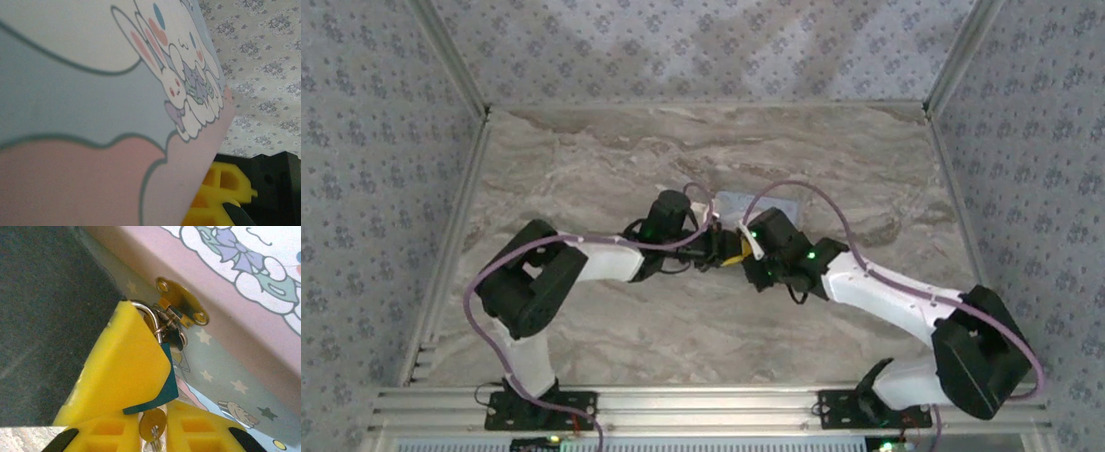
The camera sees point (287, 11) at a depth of 45.7 centimeters.
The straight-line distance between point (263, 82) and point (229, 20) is 20.4 centimeters.
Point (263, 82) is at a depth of 53.5 centimeters.
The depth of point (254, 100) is 56.3 centimeters.
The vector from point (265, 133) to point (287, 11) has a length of 34.7 centimeters.
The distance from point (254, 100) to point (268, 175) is 51.4 centimeters.
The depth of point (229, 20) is 51.0 centimeters.
